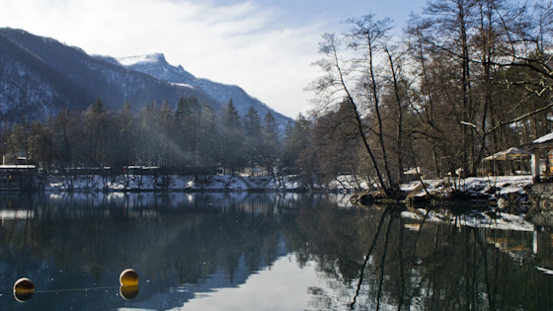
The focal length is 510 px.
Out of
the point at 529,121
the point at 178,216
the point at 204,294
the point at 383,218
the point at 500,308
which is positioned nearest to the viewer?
the point at 500,308

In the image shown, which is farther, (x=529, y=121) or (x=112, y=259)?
(x=529, y=121)

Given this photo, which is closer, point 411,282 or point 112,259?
point 411,282

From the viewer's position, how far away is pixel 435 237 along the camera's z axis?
1738 cm

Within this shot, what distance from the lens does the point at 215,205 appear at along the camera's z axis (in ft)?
140

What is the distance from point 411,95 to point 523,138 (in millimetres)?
10755

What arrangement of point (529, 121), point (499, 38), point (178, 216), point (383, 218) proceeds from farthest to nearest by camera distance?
point (529, 121) → point (178, 216) → point (383, 218) → point (499, 38)

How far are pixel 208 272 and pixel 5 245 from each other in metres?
9.54

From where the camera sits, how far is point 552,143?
99.5ft

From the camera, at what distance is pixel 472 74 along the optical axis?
114 feet

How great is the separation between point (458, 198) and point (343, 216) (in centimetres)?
979

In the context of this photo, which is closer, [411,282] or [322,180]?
[411,282]

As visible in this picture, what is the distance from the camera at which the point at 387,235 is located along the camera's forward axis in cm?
1856

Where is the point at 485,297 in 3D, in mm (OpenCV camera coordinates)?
(3601, 2461, 9125)

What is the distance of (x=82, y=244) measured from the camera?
17.6 meters

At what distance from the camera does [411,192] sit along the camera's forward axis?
3832 cm

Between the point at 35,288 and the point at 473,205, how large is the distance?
28146 mm

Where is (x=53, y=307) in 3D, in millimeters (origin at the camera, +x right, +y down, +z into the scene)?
(-4066, 2779, 9088)

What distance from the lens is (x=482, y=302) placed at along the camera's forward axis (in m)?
8.79

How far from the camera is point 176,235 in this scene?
20548 millimetres

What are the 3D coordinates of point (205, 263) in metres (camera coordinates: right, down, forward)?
(-1.91, 2.90, 13.69)

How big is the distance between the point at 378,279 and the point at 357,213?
768 inches

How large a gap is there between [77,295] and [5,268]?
14.7 ft
